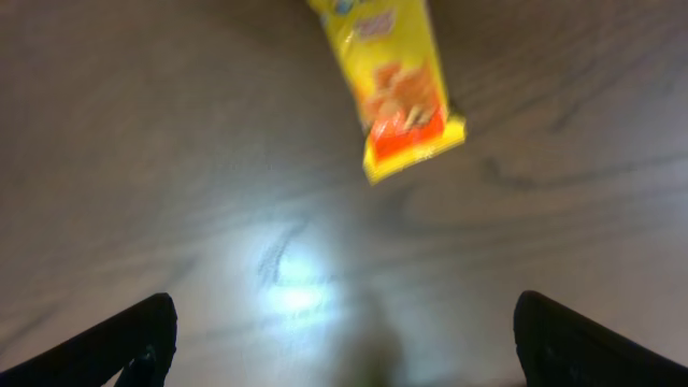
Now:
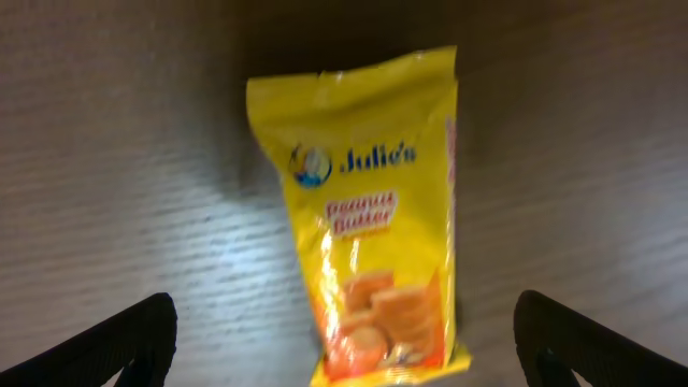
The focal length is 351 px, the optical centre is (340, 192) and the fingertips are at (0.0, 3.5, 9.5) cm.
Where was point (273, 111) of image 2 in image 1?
out of view
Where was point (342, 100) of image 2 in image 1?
out of view
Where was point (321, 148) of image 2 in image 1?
out of view
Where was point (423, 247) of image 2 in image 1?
[414, 43]
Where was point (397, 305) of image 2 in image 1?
[405, 83]
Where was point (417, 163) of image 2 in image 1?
out of view
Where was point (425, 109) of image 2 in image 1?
out of view
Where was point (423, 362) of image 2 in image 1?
[430, 123]
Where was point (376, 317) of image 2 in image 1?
[395, 93]
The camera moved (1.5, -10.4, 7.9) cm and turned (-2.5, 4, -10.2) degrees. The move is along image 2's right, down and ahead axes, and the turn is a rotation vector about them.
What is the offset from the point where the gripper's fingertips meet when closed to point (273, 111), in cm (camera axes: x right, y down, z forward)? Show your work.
Match in image 1: out of view, so can't triangulate
Depth by eye: about 10.6 cm
Right of the camera = (x - centre x) * depth / focal length = (273 - 340) * 10.6 / 351 = -2.0 cm
Down from the camera = (y - centre y) * depth / focal length = (111 - 192) * 10.6 / 351 = -2.4 cm
From the fingertips = (right, down, depth) - fingertips = (-2.0, -2.4, 10.6) - (0.0, 3.5, 9.5) = (-2.0, -5.9, 1.1) cm
Would closing now pinch that exact spot? no
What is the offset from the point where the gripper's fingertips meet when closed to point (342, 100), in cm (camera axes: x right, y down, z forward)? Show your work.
Match in image 1: out of view, so can't triangulate
Depth by eye: about 10.5 cm
Right of the camera = (x - centre x) * depth / focal length = (342 - 340) * 10.5 / 351 = 0.1 cm
Down from the camera = (y - centre y) * depth / focal length = (100 - 192) * 10.5 / 351 = -2.8 cm
From the fingertips = (right, down, depth) - fingertips = (0.1, -2.8, 10.5) - (0.0, 3.5, 9.5) = (0.1, -6.3, 1.0) cm
Would closing now pinch that exact spot? no
